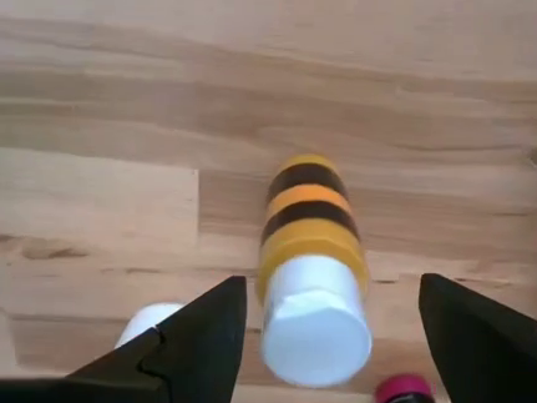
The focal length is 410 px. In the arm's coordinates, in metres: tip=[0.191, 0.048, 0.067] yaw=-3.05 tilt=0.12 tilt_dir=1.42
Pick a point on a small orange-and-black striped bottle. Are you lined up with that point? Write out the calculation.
Small orange-and-black striped bottle: pixel (309, 262)
Spot straight below the gripper: (341, 288)
Offset right in the picture ≈ -0.009 m
Offset up in the picture ≈ 0.009 m
Picture right, in the arm's axes = (cos(yaw), sin(yaw)) = (cos(-3.05), sin(-3.05)) = (-0.996, -0.091)
Picture up, in the arm's axes = (-sin(yaw), cos(yaw)) = (0.091, -0.996)
Move = offset right × picture right + offset up × picture up = -0.009 × (-0.996, -0.091) + 0.009 × (0.091, -0.996) = (0.010, -0.008) m
Target = tip + move = (0.191, 0.048) + (0.010, -0.008) = (0.201, 0.040) m
Distance to move = √(0.010² + (-0.008)²) = 0.013 m
Lined up (within 0.02 m)? 0.013 < 0.02, so yes
